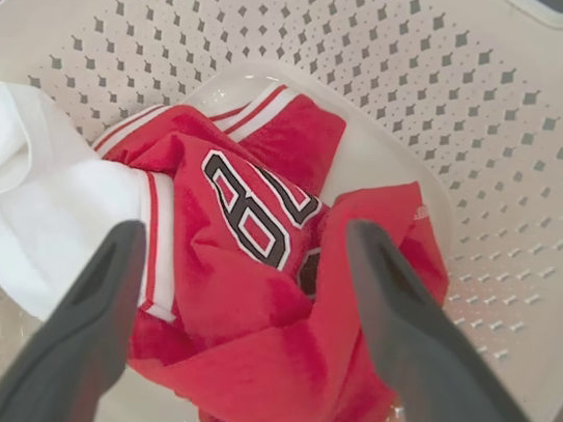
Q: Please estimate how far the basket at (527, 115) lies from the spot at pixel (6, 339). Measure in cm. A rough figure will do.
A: 27cm
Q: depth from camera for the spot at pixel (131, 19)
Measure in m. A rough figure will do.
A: 0.23m
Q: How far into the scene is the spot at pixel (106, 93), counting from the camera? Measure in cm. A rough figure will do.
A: 25cm
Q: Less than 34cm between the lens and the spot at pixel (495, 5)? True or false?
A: true
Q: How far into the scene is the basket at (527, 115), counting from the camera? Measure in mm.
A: 199mm
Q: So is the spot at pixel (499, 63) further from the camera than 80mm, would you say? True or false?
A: true
